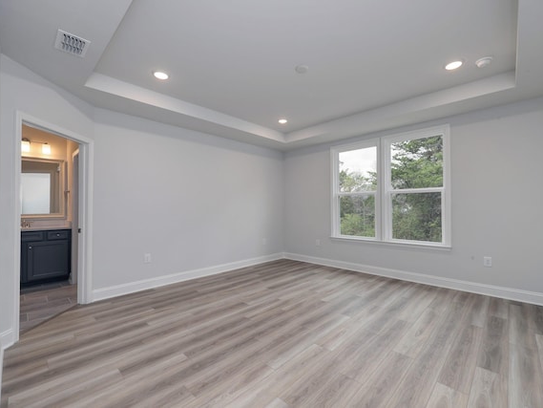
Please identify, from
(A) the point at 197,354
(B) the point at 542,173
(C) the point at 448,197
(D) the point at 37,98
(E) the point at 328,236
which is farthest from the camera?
(E) the point at 328,236

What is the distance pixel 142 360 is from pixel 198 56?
2.81m

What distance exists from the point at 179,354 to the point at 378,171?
4008 millimetres

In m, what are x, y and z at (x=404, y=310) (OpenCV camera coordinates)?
(1.57, 1.25, 3.00)

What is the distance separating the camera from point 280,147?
5688 mm

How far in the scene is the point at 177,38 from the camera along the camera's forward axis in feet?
7.76

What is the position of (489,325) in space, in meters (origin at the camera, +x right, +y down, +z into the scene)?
(2.22, 1.24, 2.57)

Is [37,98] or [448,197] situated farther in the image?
[448,197]

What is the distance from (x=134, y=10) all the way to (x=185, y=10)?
39cm

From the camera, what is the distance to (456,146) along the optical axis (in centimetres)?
372

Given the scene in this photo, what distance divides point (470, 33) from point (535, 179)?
84.4 inches

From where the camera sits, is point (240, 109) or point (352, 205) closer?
point (240, 109)

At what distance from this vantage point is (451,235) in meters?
3.74

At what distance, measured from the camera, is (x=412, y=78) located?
3042 millimetres

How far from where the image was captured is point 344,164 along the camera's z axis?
16.9 feet

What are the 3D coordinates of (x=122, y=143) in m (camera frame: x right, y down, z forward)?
(-2.08, -0.84, 3.65)

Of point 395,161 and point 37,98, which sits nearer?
point 37,98

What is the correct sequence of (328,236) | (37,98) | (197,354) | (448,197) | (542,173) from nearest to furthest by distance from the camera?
1. (197,354)
2. (37,98)
3. (542,173)
4. (448,197)
5. (328,236)

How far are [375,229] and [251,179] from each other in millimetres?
2623

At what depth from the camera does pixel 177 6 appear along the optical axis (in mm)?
1987

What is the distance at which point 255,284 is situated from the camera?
13.2 ft

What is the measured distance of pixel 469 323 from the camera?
263cm

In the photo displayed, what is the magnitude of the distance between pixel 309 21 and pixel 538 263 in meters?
3.87
